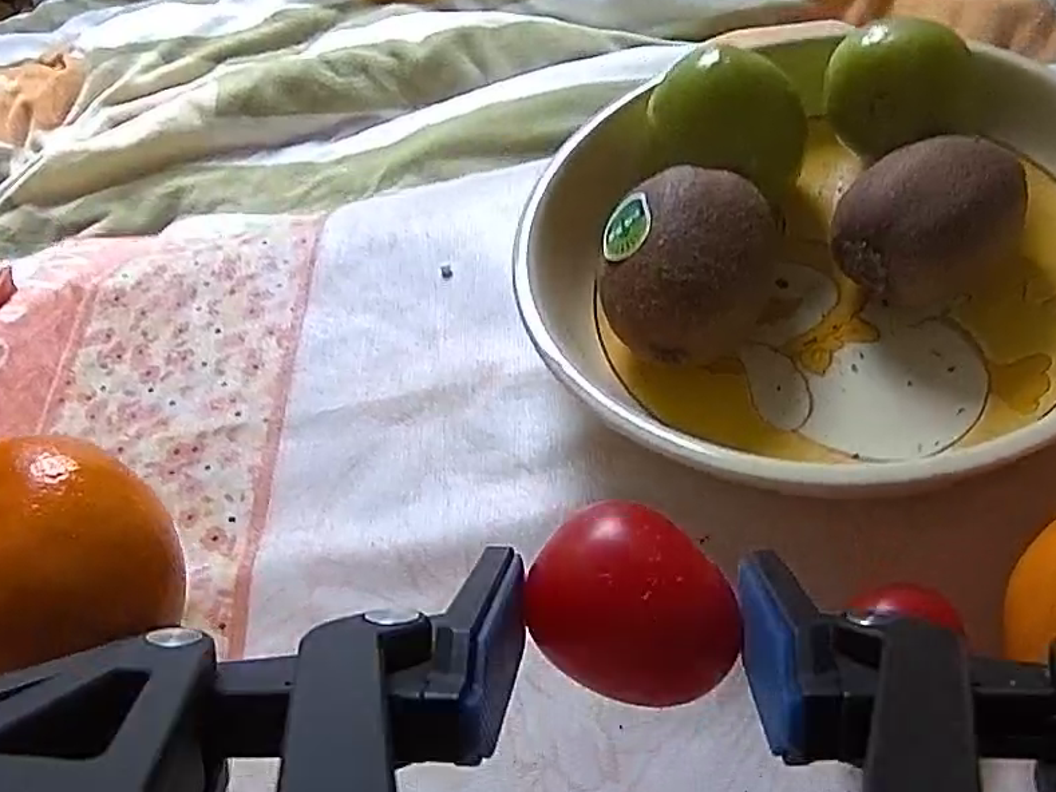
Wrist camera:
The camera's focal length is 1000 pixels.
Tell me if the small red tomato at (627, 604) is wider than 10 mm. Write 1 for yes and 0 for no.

1

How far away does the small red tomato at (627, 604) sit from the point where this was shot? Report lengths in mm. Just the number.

129

